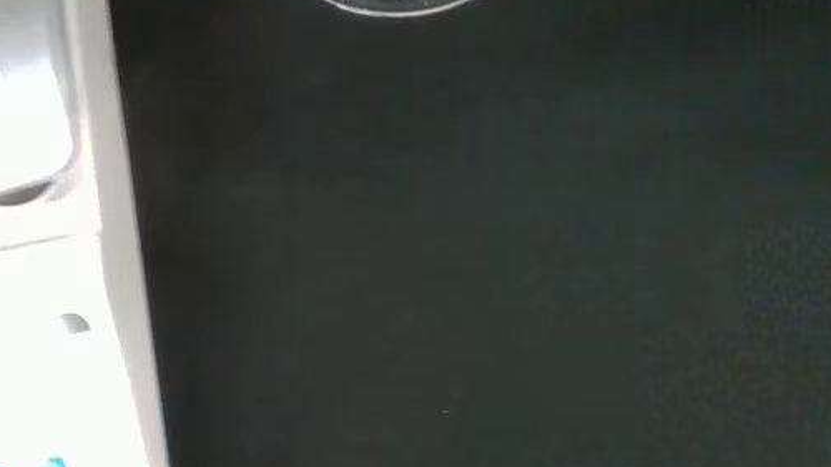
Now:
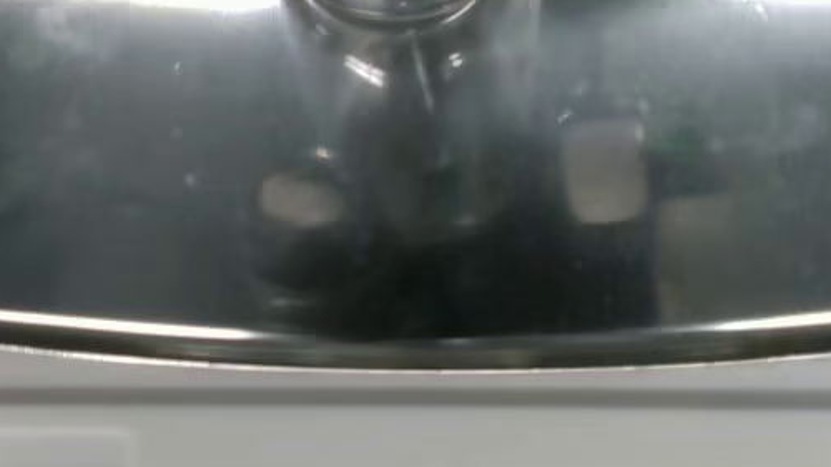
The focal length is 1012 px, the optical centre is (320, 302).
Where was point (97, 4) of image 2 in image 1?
out of view
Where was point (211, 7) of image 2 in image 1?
out of view
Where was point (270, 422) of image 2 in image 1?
out of view
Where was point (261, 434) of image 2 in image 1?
out of view
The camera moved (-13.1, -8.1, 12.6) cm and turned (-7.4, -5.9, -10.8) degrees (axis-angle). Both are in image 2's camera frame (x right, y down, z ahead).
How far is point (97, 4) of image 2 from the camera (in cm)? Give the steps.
Match in image 1: out of view, so can't triangulate
Estimated depth ≈ 17.9 cm
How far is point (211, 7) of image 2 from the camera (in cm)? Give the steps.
Match in image 1: out of view, so can't triangulate
Estimated depth ≈ 17.7 cm
